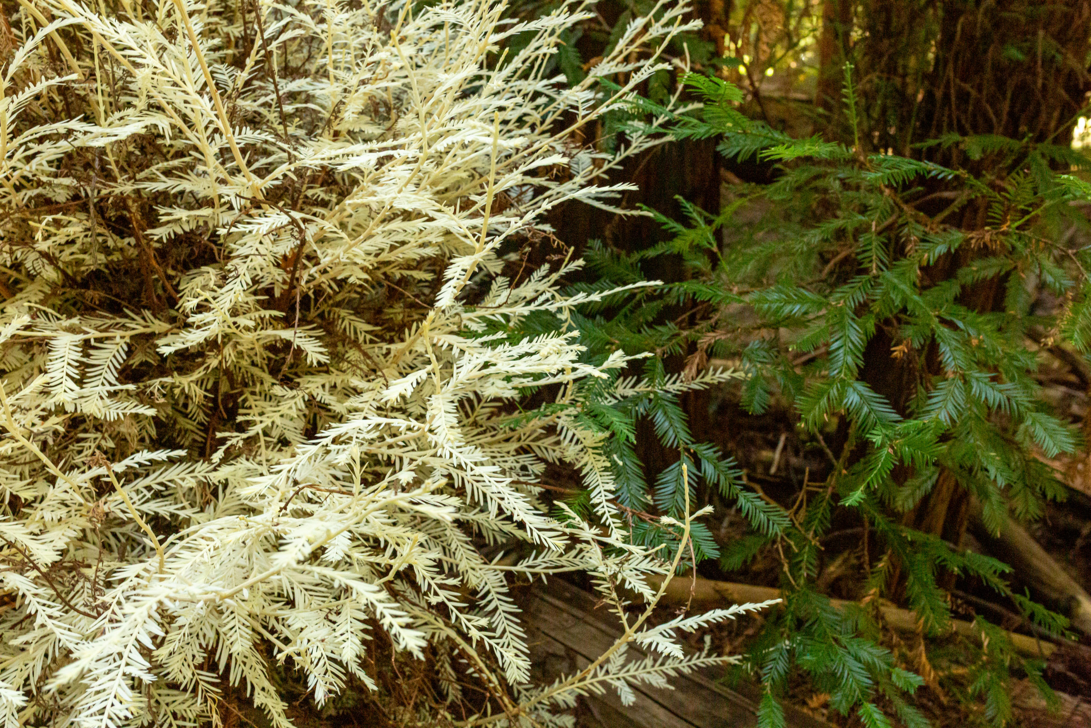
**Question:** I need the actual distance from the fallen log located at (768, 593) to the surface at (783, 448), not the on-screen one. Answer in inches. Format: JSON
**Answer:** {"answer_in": 13.1}

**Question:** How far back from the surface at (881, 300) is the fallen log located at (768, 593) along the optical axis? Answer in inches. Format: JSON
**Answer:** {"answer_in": 11.1}

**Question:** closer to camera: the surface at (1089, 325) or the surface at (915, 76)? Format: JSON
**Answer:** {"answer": "surface at (1089, 325)"}

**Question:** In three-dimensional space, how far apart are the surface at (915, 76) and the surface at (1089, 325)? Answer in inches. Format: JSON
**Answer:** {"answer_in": 16.1}

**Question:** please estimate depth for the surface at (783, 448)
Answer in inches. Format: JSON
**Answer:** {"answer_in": 51.9}

